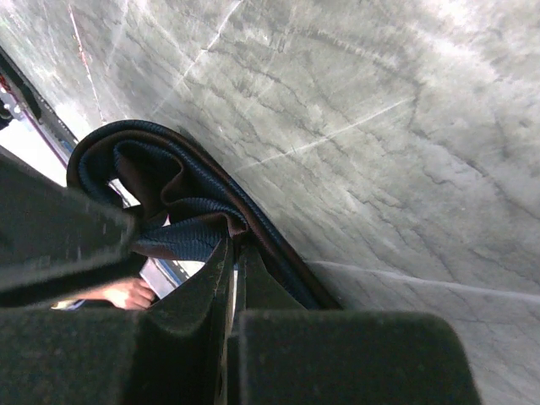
**Question:** What's the camera's distance to pixel (184,91)? Tell me briefly.
**Answer:** 12 centimetres, roughly.

**Question:** how much farther is pixel (126,272) compared to pixel (462,88)
Tell me briefly.
**Answer:** Around 10 centimetres, I think.

**Question:** Let me check the distance from pixel (133,79) to pixel (126,272). Tell me briefly.
**Answer:** Close to 8 centimetres.

**Question:** Say the depth of pixel (240,39). Tell me briefly.
**Answer:** The depth is 8 centimetres.

